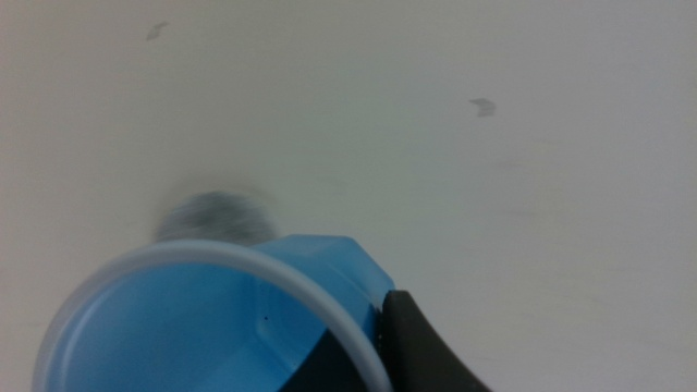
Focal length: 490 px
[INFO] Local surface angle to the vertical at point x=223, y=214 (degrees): 88
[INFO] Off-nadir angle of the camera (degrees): 10
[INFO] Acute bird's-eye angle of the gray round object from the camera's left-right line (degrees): 3
